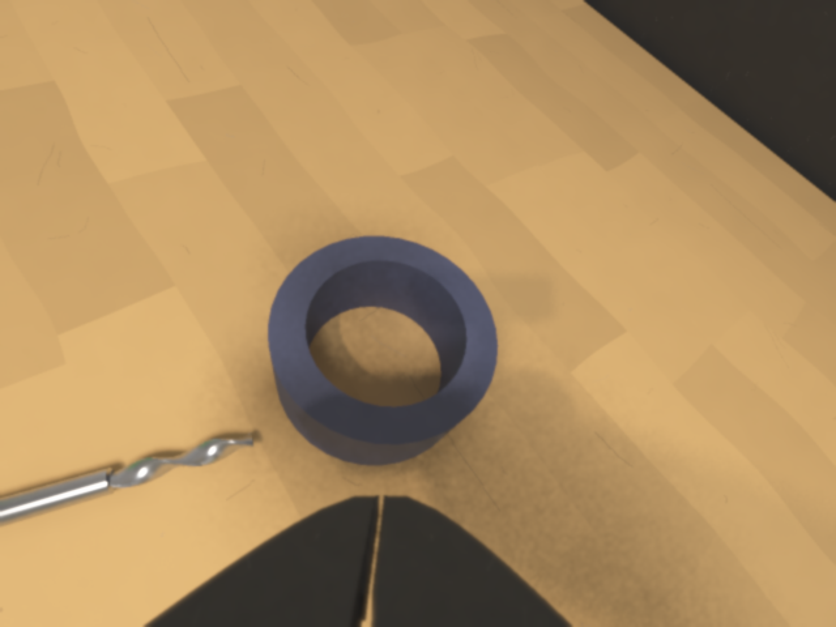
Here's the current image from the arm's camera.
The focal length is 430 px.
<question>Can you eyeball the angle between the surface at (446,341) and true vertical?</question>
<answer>0°.</answer>
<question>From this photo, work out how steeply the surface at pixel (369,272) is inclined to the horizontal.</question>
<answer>90°.</answer>
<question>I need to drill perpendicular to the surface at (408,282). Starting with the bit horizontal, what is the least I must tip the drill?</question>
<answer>0°.</answer>
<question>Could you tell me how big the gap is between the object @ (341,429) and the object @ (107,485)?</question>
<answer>0.018 meters.</answer>
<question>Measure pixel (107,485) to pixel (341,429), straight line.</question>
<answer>0.102 meters.</answer>
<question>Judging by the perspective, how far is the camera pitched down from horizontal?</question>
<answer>58°.</answer>
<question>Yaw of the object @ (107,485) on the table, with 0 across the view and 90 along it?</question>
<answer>20°.</answer>
